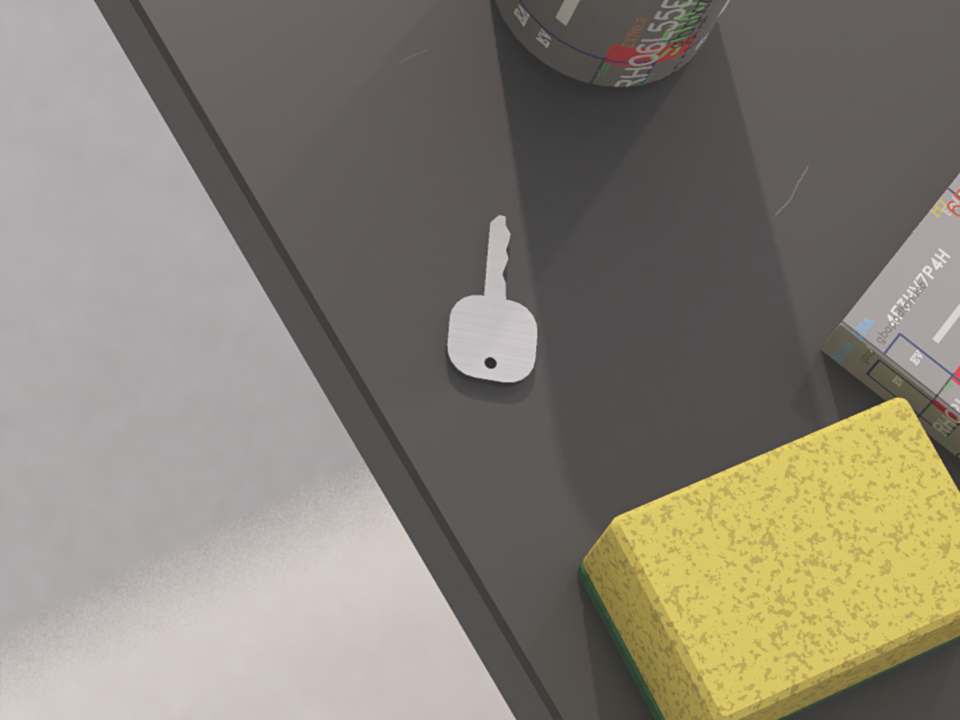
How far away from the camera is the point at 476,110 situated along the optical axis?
1128 mm

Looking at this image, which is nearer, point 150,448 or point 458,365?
point 458,365

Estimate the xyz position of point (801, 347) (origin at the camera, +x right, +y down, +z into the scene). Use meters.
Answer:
(0.100, -0.004, 1.122)

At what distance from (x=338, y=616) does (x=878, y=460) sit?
68.5 cm

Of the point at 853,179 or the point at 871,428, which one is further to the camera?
the point at 853,179

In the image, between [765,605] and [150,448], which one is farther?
[150,448]

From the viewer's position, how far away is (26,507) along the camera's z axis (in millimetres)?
1704

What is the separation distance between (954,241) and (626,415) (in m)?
0.120

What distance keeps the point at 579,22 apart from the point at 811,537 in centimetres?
17.7

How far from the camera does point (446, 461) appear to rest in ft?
3.539

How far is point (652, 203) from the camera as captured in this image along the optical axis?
1.130 m

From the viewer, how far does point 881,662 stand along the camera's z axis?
1.059m

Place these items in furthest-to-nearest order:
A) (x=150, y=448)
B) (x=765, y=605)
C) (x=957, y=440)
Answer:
(x=150, y=448), (x=957, y=440), (x=765, y=605)

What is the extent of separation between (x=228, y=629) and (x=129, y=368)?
0.139m

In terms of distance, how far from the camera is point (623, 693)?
1062 millimetres

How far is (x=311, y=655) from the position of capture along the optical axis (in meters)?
1.708

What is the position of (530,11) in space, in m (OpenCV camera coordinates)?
(0.016, -0.108, 1.121)

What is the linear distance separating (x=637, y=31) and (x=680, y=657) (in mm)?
200

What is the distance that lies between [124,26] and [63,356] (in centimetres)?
62.4

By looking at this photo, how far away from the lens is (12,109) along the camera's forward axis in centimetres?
178.4

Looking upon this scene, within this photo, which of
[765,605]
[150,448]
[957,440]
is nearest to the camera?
[765,605]

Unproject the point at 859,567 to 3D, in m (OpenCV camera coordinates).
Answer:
(0.110, 0.060, 1.051)

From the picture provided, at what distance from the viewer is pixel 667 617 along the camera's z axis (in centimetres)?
103.1
